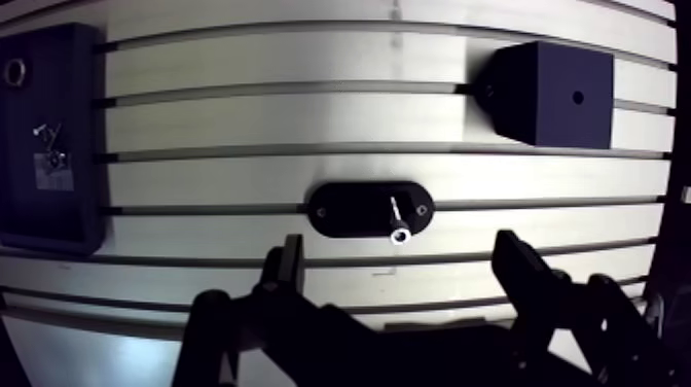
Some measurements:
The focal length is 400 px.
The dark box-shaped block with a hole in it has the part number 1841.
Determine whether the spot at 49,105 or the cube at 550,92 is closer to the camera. cube at 550,92
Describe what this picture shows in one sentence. A dark two-fingered gripper reaches over a pale slotted surface holding a black oval plate with a metal piece on it, a dark box-shaped block with a hole, and a dark tray of small metal parts.
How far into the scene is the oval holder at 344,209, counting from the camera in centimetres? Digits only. 31.8
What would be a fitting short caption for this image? Robot gripper over a slotted work surface
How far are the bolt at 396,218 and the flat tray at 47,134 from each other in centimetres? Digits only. 32.8
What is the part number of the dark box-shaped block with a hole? 1841
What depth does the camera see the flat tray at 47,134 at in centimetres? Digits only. 30.2
